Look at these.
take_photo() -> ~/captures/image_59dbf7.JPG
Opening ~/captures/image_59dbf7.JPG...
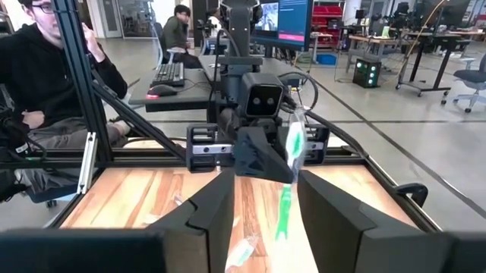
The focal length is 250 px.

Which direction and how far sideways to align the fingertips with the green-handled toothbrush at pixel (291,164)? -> right: 1.3in
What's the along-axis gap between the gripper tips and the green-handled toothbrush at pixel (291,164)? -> 4.3in
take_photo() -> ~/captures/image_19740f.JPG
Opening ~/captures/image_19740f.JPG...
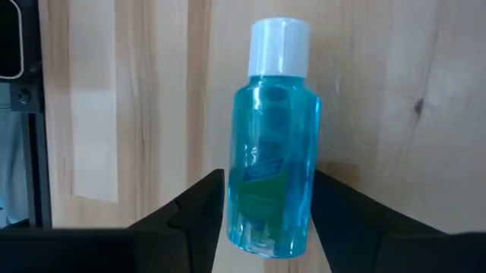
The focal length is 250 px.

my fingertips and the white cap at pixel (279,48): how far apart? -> 2.2in
